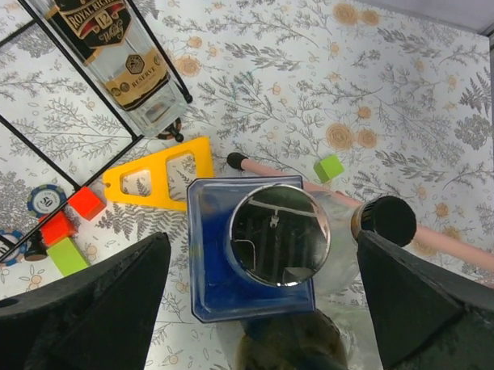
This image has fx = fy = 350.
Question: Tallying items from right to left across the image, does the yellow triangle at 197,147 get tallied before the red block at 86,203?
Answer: Yes

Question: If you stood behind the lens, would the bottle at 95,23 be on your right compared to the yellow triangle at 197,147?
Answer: No

